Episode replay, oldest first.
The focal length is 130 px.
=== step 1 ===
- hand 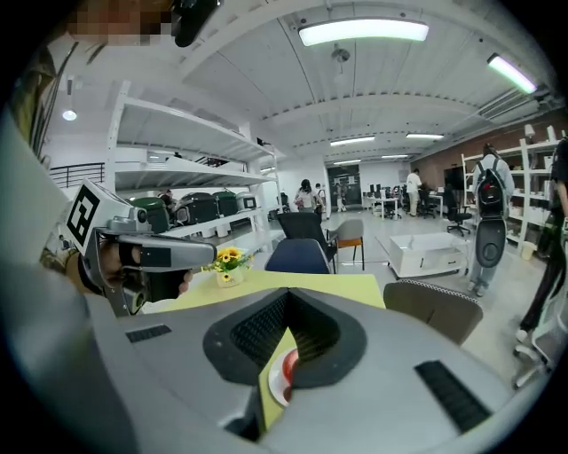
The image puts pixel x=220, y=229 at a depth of three hundred eighty-four centimetres.
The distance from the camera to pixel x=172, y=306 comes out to forty-one centimetres.
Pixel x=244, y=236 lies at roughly two hundred fourteen centimetres from the camera.
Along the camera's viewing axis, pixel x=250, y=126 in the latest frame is two hundred twenty-six centimetres out.
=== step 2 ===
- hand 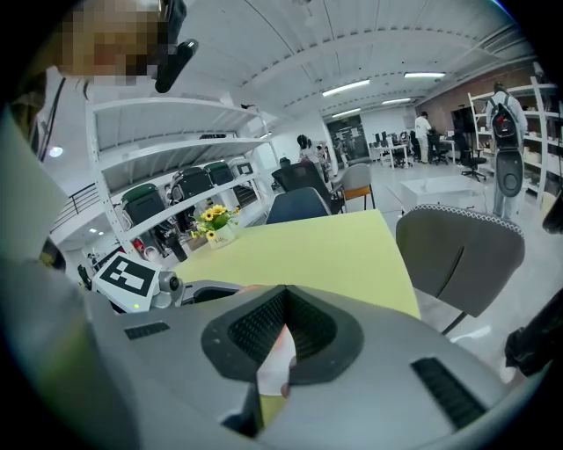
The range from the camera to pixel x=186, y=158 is one hundred nine centimetres.
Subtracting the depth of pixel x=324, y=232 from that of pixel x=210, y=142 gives fifty-nine centimetres.
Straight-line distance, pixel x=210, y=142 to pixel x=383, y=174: four hundred thirty-nine centimetres.
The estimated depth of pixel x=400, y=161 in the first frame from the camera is four hundred thirty centimetres.
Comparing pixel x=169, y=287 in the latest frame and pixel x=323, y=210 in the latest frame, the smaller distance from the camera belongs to pixel x=169, y=287 in the latest frame.
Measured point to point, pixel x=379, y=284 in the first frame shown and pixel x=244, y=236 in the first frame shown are two hundred six centimetres apart.
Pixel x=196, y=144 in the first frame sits one hundred twenty centimetres from the camera.
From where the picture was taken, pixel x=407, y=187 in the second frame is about one hundred twenty centimetres away.
